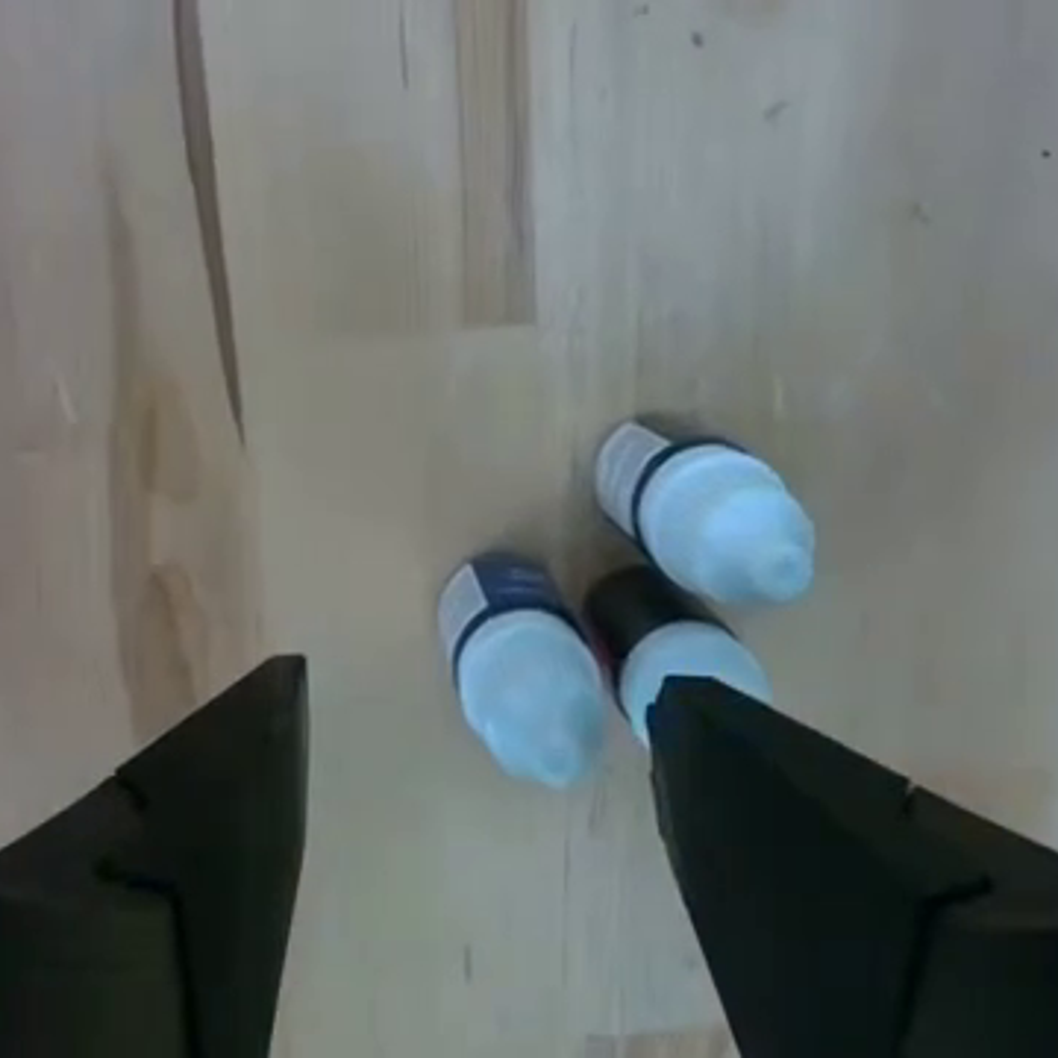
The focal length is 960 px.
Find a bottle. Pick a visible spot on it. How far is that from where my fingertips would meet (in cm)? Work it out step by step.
Where the fingertips would meet: pixel (493, 704), depth ≈ 11.0 cm
Bottle: pixel (695, 498), depth ≈ 11.0 cm
Ahead = object depth - fingertip depth = 11.0 - 11.0 = 0.0 cm
Right of the fingertips ≈ 2.4 cm
Down from the fingertips ≈ -2.4 cm
Distance = √(ahead² + right² + down²) = √(0.0² + 2.4² + (-2.4)²) = 3.4 cm
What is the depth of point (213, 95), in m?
0.13
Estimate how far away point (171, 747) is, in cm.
8.0
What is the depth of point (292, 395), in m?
0.14
